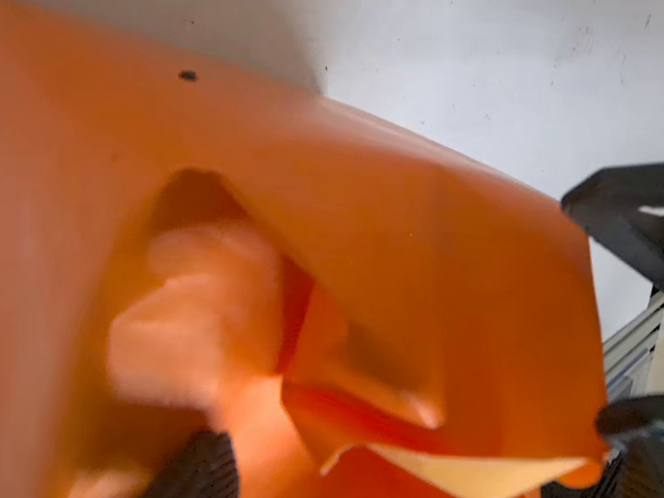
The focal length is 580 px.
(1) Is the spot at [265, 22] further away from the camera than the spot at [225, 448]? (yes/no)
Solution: yes
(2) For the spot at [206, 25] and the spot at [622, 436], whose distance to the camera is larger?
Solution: That's the spot at [206, 25].
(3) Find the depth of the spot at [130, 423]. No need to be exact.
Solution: 89 mm or so.
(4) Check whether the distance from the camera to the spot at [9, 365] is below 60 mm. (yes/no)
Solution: no
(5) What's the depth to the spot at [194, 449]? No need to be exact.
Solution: 98 mm, roughly.
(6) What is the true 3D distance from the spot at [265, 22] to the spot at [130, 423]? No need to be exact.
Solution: 173 mm or so.
